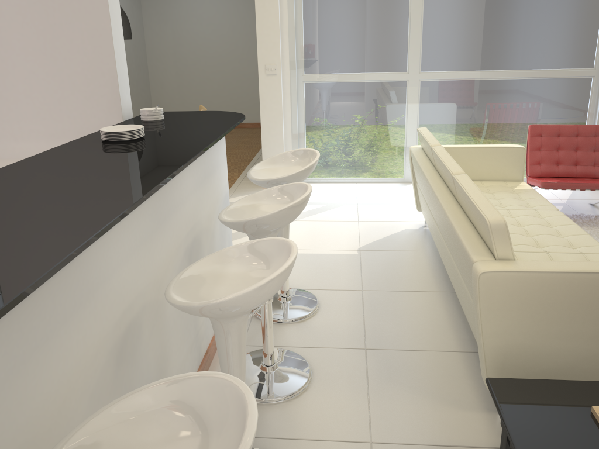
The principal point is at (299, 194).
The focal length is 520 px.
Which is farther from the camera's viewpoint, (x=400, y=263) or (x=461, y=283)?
(x=400, y=263)

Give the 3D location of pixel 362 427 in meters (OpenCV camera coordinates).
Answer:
(0.28, 1.04, 2.32)

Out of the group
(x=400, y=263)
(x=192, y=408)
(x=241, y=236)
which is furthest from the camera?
(x=241, y=236)

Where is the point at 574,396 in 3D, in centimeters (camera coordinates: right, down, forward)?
(98, 73, 186)

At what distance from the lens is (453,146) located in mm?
4457

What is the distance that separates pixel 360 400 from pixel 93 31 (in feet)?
8.26

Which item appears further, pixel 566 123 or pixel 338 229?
pixel 566 123

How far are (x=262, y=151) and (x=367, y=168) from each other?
4.07ft

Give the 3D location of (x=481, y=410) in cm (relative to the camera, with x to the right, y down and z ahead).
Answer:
(84, 100, 240)

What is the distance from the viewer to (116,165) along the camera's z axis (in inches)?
80.7

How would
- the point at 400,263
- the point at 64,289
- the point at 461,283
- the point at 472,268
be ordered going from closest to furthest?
the point at 64,289
the point at 472,268
the point at 461,283
the point at 400,263

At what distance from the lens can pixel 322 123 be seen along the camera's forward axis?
601 centimetres

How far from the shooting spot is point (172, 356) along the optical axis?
7.26 ft

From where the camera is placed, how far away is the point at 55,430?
133cm

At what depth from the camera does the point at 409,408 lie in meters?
2.43

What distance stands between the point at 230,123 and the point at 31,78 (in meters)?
1.28

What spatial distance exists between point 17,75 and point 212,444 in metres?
2.90

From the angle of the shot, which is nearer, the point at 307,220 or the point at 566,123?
the point at 307,220

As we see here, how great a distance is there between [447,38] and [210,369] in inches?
173

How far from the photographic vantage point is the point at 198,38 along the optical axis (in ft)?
32.2

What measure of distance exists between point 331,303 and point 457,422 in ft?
3.99

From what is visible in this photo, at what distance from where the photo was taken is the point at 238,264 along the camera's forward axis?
1871 mm

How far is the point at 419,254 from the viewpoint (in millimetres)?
4126
